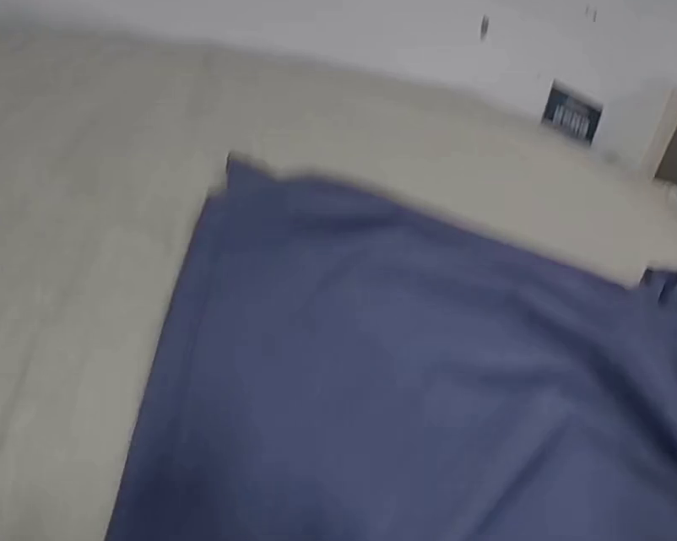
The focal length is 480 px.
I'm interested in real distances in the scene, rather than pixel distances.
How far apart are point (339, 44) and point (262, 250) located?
91.4 centimetres

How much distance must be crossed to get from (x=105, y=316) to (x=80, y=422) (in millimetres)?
75

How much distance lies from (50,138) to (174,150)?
0.421ft

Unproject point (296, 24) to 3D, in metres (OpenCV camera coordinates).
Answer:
(-0.053, -0.575, 1.055)

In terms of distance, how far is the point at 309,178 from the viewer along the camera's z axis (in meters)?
0.455

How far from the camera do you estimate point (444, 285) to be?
389 millimetres

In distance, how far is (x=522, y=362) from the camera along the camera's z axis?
1.155 feet

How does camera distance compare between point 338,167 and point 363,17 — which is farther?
point 363,17

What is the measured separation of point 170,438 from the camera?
208 millimetres

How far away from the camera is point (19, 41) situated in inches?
30.69

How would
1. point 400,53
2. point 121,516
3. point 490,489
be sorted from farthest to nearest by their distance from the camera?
1. point 400,53
2. point 490,489
3. point 121,516

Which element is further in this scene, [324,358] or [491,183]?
[491,183]

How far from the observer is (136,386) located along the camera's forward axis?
0.738 feet

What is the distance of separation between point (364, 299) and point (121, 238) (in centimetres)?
17.6

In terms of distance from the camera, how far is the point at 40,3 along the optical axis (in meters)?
0.921

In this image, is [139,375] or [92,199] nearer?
[139,375]

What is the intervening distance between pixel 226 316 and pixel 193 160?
0.679 feet

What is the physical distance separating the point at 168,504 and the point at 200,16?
1111 millimetres

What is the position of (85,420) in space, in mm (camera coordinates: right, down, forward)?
(-119, 71, 198)

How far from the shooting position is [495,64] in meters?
1.145

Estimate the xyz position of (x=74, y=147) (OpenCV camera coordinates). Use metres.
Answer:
(-0.240, -0.130, 0.405)

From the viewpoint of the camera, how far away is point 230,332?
273 millimetres

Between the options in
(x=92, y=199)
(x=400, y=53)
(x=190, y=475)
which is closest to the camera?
(x=190, y=475)
